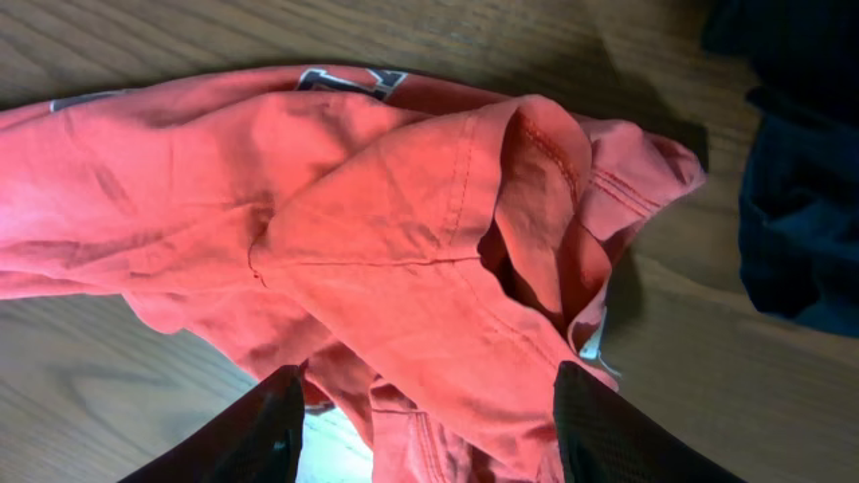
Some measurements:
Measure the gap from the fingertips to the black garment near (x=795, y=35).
About 181 mm
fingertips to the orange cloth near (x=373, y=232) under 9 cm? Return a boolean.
False
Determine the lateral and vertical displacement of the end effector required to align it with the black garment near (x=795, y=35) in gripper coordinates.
Right 131 mm and up 73 mm
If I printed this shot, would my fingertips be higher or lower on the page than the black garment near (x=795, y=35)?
Lower
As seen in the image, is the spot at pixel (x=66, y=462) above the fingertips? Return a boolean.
False
